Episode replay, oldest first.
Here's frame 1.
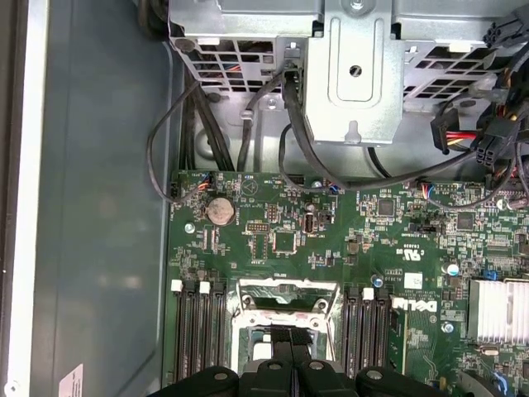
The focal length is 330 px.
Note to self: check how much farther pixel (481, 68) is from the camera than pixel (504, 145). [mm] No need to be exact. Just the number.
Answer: 35
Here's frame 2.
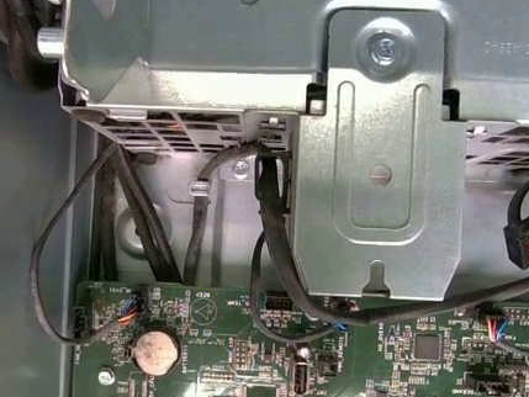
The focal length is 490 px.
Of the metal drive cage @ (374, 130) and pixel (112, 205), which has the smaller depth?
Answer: metal drive cage @ (374, 130)
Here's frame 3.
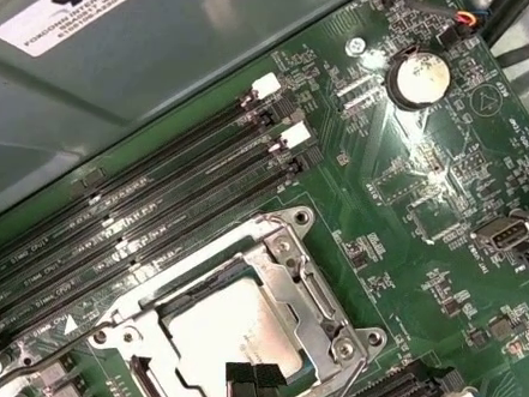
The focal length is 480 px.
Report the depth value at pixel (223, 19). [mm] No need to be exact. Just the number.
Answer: 128
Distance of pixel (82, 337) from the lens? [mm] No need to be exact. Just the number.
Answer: 167
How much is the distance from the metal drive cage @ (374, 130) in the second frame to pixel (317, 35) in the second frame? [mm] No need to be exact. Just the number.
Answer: 33
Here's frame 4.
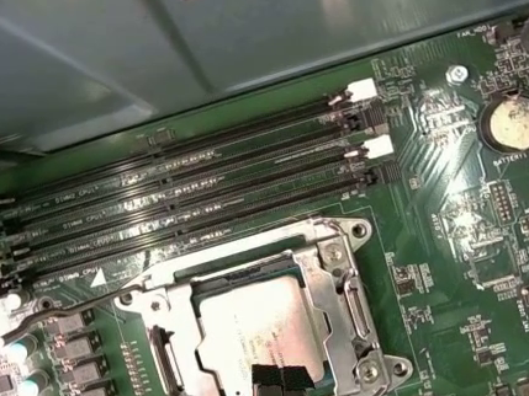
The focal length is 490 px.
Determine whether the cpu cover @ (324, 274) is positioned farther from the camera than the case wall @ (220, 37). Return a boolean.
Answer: True
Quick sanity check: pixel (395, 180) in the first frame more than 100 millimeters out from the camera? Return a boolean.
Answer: True
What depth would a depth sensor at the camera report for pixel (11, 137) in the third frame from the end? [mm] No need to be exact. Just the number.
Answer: 165
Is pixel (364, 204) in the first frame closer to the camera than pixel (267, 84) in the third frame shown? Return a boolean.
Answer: False
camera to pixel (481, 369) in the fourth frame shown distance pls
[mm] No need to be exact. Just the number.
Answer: 192
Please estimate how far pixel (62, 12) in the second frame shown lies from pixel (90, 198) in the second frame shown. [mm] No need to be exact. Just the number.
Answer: 160
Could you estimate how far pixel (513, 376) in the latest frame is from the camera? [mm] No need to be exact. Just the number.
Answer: 193
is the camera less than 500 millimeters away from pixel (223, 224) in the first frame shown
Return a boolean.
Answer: True
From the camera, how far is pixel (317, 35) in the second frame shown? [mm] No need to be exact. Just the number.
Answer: 147
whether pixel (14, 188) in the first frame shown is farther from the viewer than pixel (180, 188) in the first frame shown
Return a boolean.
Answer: False
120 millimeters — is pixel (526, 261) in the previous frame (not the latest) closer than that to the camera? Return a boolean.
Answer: False
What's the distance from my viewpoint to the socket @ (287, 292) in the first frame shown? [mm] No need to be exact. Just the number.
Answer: 245
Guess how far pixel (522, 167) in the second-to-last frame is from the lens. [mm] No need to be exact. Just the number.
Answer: 194
